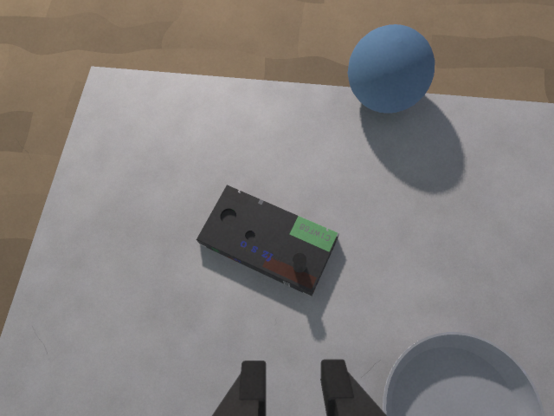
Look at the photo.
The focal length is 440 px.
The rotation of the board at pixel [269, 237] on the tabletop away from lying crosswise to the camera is 26 degrees.
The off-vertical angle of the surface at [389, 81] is 38 degrees.
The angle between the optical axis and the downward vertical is 21 degrees.
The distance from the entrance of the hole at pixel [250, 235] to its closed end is 0.003 m.
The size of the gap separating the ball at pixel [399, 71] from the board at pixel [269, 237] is 0.103 m.
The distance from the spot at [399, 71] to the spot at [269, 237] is 0.153 m.
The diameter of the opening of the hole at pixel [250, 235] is 0.008 m.
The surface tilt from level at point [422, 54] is 36 degrees.
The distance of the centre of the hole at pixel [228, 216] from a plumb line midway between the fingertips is 0.122 m.
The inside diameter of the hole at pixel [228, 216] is 0.012 m.
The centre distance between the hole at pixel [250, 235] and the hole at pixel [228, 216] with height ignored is 0.023 m.
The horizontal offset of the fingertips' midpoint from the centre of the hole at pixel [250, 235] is 0.101 m.
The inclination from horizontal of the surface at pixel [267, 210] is 0 degrees.
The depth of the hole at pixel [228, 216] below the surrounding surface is 0.003 m.
